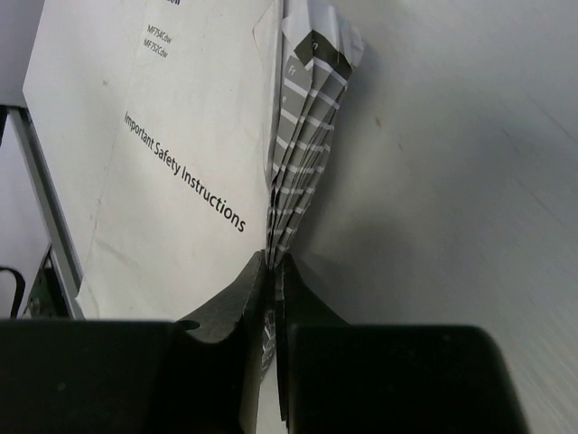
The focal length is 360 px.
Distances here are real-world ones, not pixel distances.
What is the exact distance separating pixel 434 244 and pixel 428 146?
0.103 ft

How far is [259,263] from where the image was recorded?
0.13 m

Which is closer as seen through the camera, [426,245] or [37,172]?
[426,245]

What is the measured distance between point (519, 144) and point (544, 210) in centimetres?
1.9

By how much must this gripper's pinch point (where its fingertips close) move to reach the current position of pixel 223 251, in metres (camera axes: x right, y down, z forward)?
(-0.027, -0.002, 0.030)

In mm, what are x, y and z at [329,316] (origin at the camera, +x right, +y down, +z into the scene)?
(9, 22, 84)

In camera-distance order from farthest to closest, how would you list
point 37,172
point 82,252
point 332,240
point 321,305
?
point 37,172 → point 82,252 → point 332,240 → point 321,305

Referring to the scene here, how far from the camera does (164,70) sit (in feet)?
0.67

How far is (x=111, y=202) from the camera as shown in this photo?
257 millimetres

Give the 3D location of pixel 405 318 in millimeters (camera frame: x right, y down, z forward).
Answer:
(40, 33, 121)

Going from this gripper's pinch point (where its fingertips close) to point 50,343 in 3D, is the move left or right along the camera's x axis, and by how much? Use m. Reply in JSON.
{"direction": "left", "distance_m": 0.016}

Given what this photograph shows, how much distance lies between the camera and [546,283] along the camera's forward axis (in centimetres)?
9.5

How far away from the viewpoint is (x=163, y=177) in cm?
21.1

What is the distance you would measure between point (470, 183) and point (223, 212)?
114 mm

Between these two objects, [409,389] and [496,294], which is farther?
[496,294]

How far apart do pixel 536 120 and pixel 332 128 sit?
0.06 meters

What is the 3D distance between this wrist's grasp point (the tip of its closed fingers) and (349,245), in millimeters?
34

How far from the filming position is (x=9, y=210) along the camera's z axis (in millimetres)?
424

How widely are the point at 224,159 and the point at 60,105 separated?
23.0cm

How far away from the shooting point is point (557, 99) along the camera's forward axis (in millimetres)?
91

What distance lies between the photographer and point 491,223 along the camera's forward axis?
0.337ft

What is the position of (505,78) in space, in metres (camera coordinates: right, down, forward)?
(0.061, -0.041, 0.098)

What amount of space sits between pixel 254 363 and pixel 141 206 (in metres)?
0.17

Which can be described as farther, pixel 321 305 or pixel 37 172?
pixel 37 172

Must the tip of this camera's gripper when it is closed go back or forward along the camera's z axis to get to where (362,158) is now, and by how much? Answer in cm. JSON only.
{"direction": "back", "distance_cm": 2.2}

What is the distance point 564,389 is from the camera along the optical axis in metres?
0.09

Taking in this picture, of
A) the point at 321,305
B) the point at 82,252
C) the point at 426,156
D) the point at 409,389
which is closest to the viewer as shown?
the point at 409,389
